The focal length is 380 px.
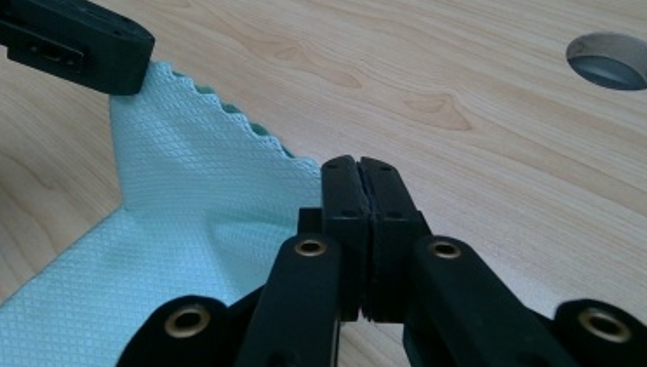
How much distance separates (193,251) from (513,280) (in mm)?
139

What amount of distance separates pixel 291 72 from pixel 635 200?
7.51 inches

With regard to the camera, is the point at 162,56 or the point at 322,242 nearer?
the point at 322,242

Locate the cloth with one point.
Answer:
(181, 195)

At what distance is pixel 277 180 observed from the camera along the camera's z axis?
0.371 feet

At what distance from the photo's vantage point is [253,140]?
112mm

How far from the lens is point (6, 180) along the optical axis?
214 millimetres

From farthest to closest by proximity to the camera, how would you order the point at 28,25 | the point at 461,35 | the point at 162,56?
the point at 162,56
the point at 461,35
the point at 28,25

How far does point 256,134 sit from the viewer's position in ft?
0.37

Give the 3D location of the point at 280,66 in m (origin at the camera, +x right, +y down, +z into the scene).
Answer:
(-0.027, -0.075, 0.241)

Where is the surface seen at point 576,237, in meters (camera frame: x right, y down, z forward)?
(0.108, 0.023, 0.161)

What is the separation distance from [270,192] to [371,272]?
1.90 inches

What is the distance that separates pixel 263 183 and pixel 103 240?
11.0 cm

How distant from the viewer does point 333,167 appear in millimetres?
101

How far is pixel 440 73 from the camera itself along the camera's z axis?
222mm

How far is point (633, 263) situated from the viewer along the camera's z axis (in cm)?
15.3

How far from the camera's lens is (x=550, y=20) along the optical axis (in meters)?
0.24

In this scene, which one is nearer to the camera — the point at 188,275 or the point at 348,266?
the point at 348,266
